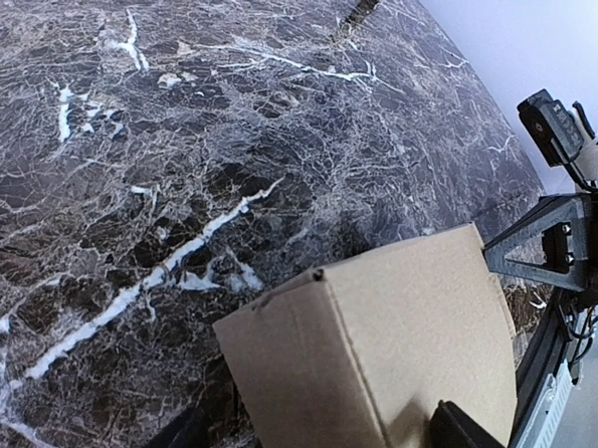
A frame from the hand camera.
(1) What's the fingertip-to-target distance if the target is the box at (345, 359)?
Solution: Looks like 28 mm.
